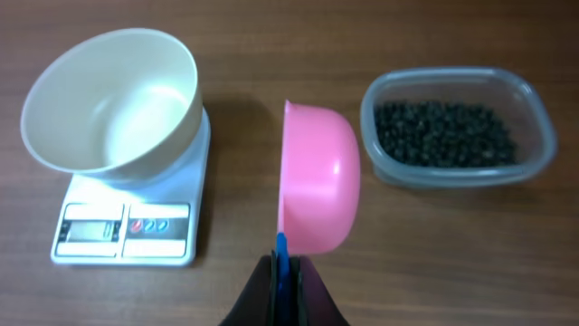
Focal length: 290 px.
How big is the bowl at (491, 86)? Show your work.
Real size ≈ 16.4 cm
Opposite edges: (361, 127), (552, 127)
Apparent size = 552 − 361 = 191 px
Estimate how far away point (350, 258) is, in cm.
29.3
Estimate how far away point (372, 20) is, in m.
0.435
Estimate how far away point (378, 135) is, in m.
0.286
